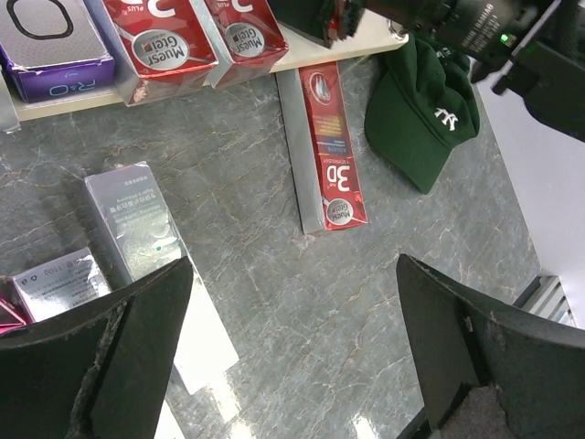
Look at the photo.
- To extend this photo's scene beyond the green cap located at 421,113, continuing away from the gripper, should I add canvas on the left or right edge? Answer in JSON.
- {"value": "right"}
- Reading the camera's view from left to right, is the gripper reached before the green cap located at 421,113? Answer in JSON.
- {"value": "yes"}
